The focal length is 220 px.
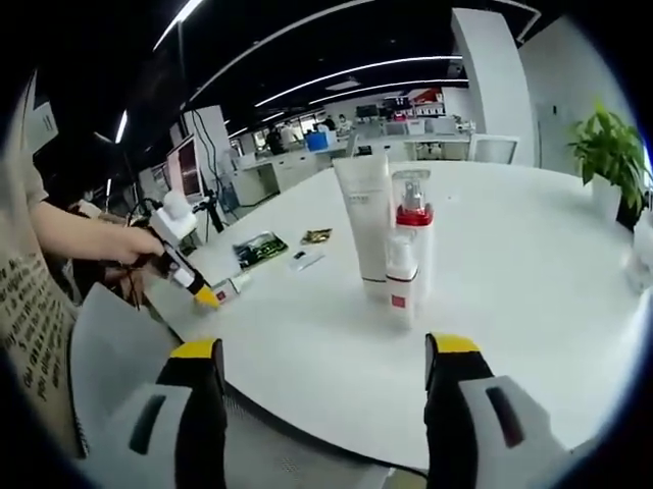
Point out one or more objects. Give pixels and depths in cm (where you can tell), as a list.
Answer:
- white tube (365,219): 23.8 cm
- desk (510,295)

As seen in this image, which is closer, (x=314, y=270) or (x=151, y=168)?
(x=314, y=270)

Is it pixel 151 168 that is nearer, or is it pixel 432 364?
pixel 432 364

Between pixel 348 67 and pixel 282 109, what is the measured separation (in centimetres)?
211.7

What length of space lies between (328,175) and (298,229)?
2.048 ft

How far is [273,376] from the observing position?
0.213 metres

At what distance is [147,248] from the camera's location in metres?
0.241

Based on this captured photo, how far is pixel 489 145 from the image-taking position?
81.8cm

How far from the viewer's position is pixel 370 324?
0.253 m

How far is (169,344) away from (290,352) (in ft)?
0.794

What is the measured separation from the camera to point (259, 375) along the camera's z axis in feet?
0.709

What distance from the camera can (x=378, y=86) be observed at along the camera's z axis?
435.0 cm

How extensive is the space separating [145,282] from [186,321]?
379 millimetres

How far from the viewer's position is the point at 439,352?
0.268 ft

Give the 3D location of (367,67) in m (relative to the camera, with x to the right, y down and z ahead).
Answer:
(1.012, -4.104, 3.645)

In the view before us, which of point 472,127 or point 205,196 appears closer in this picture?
point 205,196

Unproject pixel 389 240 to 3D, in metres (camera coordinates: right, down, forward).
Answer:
(0.060, -0.003, 0.192)

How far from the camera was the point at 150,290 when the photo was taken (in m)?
0.464
